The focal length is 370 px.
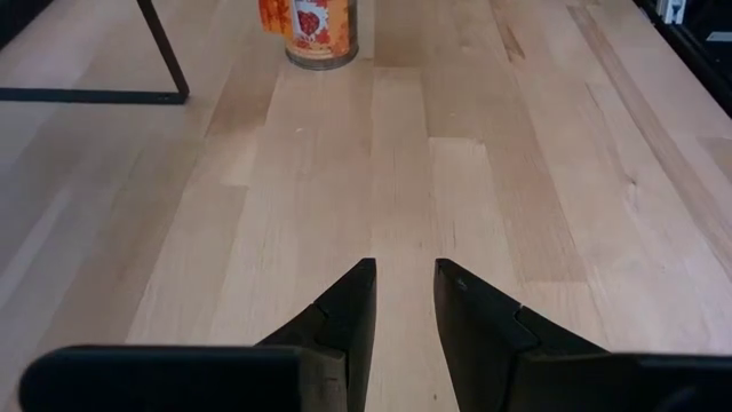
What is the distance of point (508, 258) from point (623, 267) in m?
0.077

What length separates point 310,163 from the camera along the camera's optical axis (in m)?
0.295

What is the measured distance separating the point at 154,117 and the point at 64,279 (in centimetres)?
15.5

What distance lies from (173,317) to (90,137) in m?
0.191

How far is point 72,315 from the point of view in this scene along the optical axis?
0.221 meters

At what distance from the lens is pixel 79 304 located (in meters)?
0.224

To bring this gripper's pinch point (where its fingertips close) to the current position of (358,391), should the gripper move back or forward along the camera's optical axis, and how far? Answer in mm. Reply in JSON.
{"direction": "back", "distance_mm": 39}

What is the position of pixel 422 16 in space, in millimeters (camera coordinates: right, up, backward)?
(62, 226, -430)

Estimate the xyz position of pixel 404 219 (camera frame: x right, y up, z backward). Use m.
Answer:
(0.025, -0.006, -0.265)

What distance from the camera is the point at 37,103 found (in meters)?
0.332

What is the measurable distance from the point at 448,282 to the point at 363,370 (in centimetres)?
2.9

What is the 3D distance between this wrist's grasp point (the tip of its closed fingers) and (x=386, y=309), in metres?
0.124

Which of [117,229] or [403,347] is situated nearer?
[403,347]

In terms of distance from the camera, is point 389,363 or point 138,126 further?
point 138,126

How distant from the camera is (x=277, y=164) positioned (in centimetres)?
29.4

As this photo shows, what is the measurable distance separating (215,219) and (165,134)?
0.350 feet

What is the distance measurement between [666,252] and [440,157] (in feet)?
0.558

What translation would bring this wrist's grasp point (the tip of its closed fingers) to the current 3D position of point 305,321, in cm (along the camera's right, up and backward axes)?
(-2.2, -0.1, 4.3)

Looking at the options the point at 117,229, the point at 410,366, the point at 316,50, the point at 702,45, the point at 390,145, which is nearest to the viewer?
the point at 410,366

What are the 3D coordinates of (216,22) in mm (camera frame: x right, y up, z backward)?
(-173, 213, -416)

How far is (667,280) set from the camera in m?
0.240

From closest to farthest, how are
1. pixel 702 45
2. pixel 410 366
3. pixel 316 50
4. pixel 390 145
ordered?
pixel 410 366
pixel 390 145
pixel 316 50
pixel 702 45

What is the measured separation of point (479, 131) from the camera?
1.047 feet

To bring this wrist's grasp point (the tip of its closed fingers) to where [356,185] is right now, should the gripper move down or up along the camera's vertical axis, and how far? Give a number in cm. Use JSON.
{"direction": "up", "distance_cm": 3.7}

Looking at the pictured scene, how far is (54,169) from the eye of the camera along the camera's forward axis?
28.6 centimetres

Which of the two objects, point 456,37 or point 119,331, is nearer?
point 119,331

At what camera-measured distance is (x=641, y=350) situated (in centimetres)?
21.4
